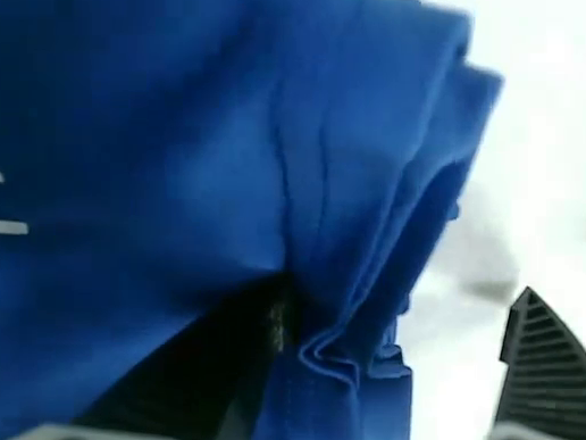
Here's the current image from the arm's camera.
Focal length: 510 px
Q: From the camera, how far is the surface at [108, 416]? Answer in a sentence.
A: The distance between the lens and the surface at [108, 416] is 3.3 inches.
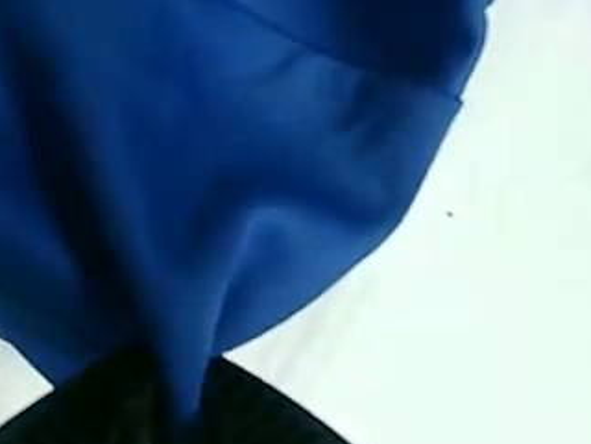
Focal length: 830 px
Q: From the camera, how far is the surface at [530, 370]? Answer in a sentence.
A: The distance between the lens and the surface at [530, 370] is 7.7 inches.
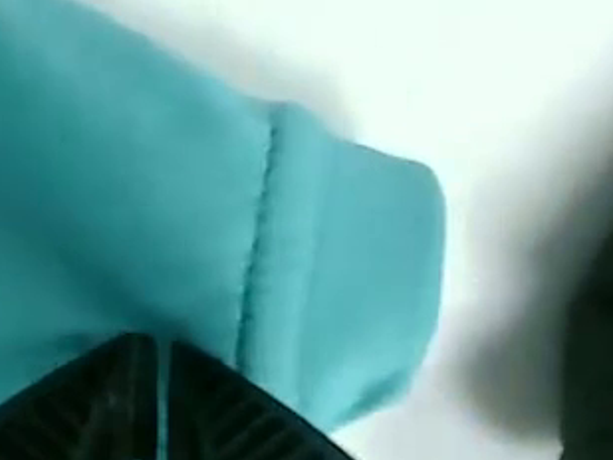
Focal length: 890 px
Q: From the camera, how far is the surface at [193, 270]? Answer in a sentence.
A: The distance between the lens and the surface at [193, 270] is 5.2 inches.
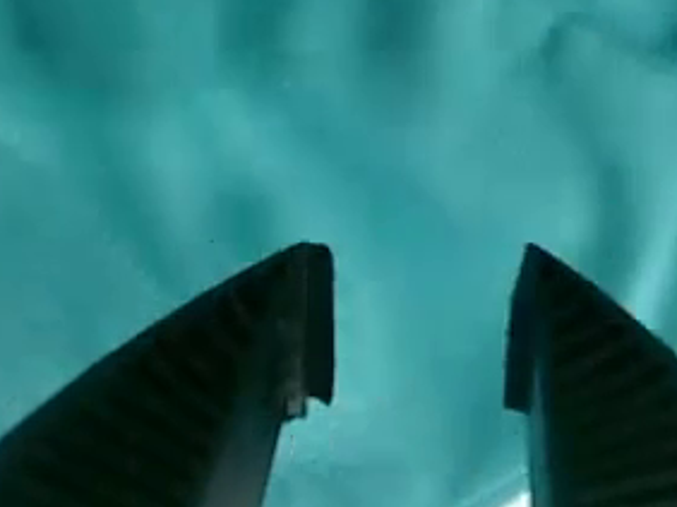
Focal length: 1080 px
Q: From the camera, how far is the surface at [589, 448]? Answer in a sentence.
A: The distance between the lens and the surface at [589, 448] is 3.8 inches.
